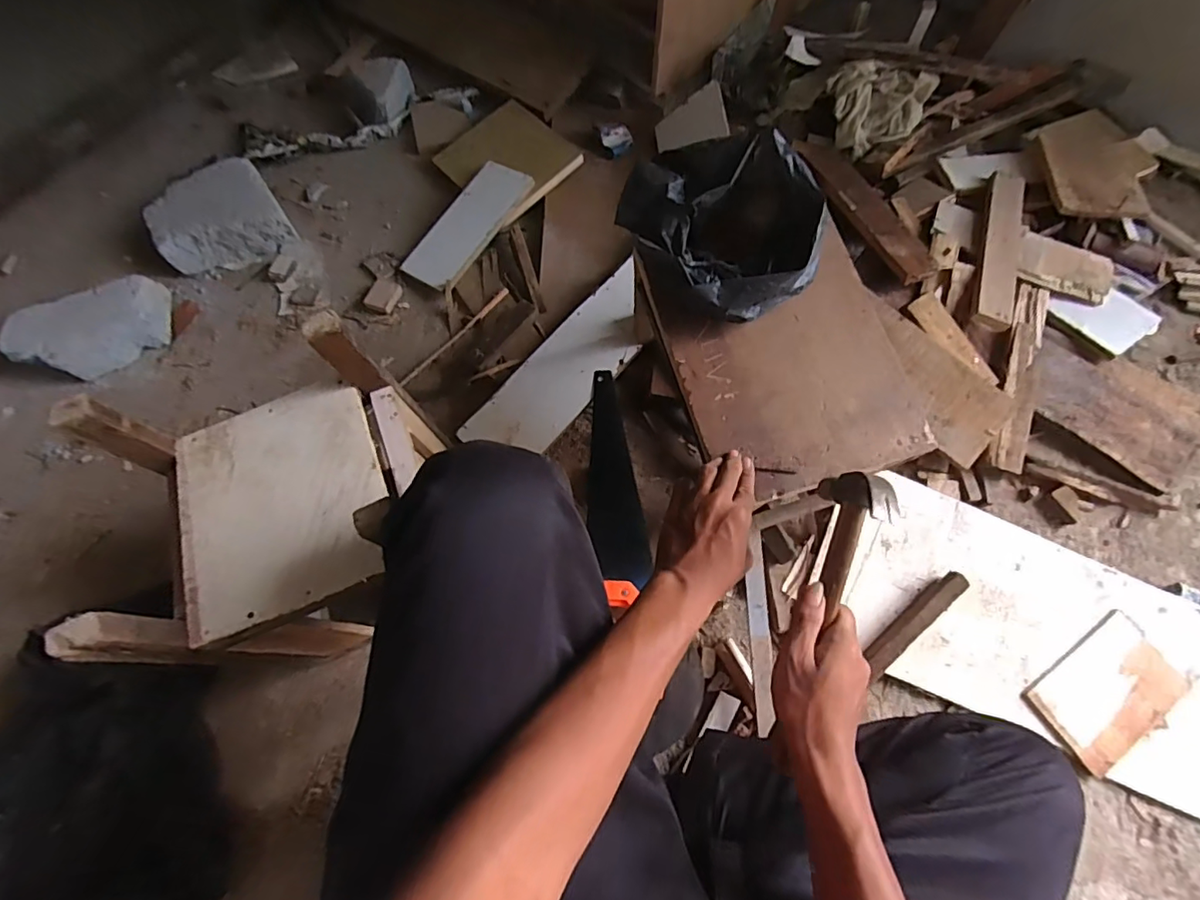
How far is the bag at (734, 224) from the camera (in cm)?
55.9
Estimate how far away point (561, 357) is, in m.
0.806
